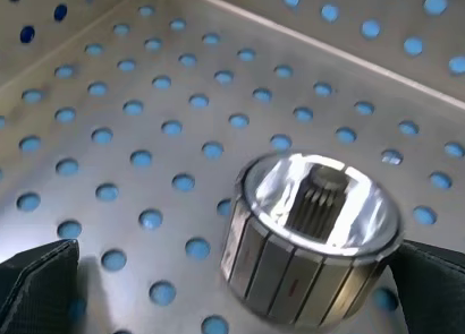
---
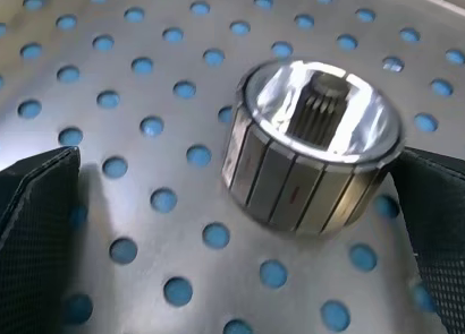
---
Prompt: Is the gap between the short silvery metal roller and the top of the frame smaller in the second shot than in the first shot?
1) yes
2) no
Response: 1

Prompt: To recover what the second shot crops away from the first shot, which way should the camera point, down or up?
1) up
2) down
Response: 1

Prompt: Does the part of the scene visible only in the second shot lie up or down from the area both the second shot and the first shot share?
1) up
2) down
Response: 2

